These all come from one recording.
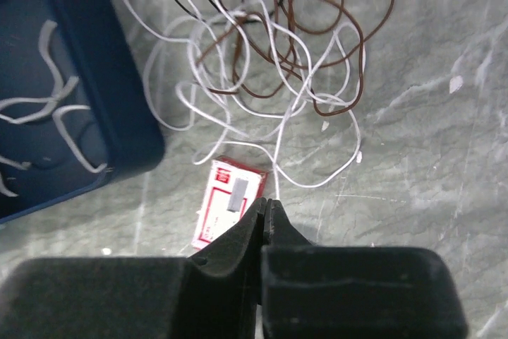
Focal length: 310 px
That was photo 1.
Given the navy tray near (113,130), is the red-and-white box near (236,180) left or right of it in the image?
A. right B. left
A. right
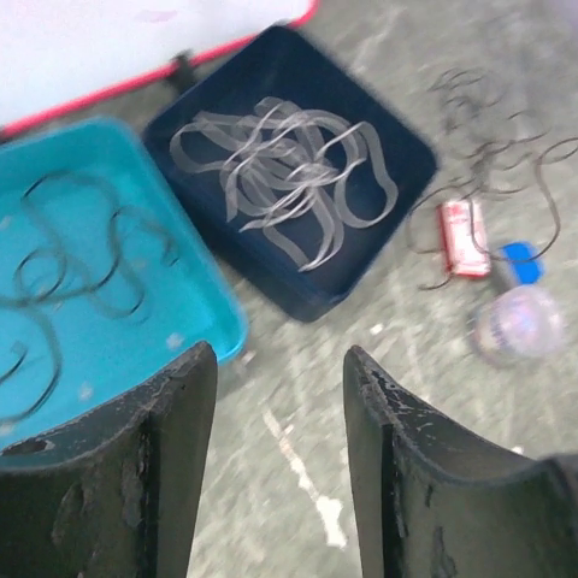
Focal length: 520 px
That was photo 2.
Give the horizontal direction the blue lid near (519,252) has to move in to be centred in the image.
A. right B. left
B. left
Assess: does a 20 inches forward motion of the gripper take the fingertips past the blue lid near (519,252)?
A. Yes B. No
A. Yes
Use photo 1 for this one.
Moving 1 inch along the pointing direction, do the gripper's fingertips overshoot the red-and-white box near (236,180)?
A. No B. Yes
A. No
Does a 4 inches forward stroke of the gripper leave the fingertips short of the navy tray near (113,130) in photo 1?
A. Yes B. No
B. No
